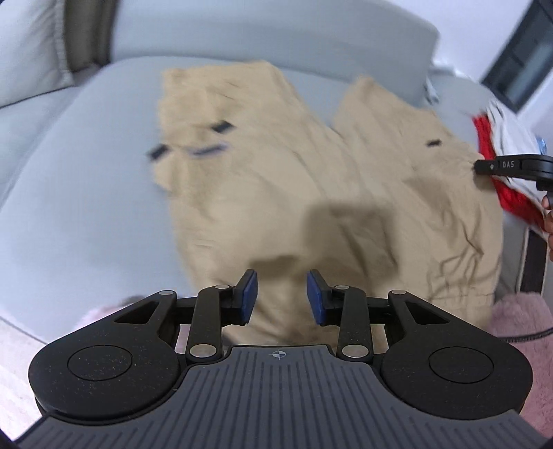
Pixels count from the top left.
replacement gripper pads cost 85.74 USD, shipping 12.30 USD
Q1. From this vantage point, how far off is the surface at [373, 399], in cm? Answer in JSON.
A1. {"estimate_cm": 4.2}

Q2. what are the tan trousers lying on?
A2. the sofa

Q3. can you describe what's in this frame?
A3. A wrist camera view of a black gripper with two upright tips over tan trousers spread on a pale grey sofa, with part of another black device and some red and white fabric at the right.

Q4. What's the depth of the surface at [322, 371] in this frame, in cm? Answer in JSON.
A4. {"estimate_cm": 5.3}

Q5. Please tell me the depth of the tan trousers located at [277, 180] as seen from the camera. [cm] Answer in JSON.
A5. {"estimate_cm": 29.9}

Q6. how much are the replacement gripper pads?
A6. 85.74 USD

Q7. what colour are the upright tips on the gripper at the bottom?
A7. blue

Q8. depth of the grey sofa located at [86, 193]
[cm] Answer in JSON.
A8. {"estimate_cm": 24.6}

